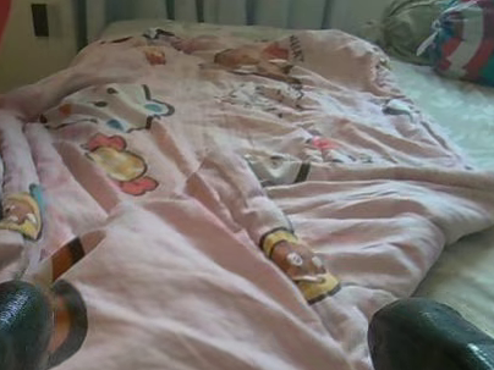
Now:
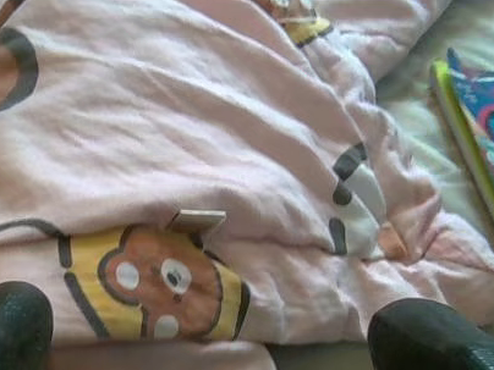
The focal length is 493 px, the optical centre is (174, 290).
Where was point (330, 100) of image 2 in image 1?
[339, 358]
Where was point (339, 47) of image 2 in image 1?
[346, 305]
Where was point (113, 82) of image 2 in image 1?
[151, 346]
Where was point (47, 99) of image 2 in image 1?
[93, 362]
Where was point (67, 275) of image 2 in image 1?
out of view
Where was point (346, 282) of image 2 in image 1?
out of view
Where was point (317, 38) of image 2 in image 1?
[326, 297]
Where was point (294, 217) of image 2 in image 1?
out of view
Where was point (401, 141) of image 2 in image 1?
out of view
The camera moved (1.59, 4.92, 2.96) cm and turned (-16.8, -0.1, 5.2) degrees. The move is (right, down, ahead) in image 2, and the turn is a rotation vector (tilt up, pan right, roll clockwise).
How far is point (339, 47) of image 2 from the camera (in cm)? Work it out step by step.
In image 1: (346, 305)
Lens distortion: small
Corrected for the turn = (346, 305) rotated by (16.8, 0.1, -5.2) degrees = (348, 141)
Parallax in y = 141 - 47 = 94 px
Pixels from centre = 141 - 290 = -149 px
Depth = (focal length * move down - pixels from centre * move ahead) / parallax = (493 * 4.92 - (-149) * 2.96) / 94 = (2425.56 - (-441.04)) / 94 = 2866.6 / 94 = 30.5 cm
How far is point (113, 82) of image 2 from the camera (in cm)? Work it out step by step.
In image 1: (151, 346)
Lens distortion: small
Corrected for the turn = (151, 346) rotated by (16.8, 0.1, -5.2) degrees = (150, 202)
Parallax in y = 202 - 82 = 120 px
Pixels from centre = 202 - 290 = -88 px
Depth = (focal length * move down - pixels from centre * move ahead) / parallax = (493 * 4.92 - (-88) * 2.96) / 120 = (2425.56 - (-260.48)) / 120 = 2686.04 / 120 = 22.4 cm
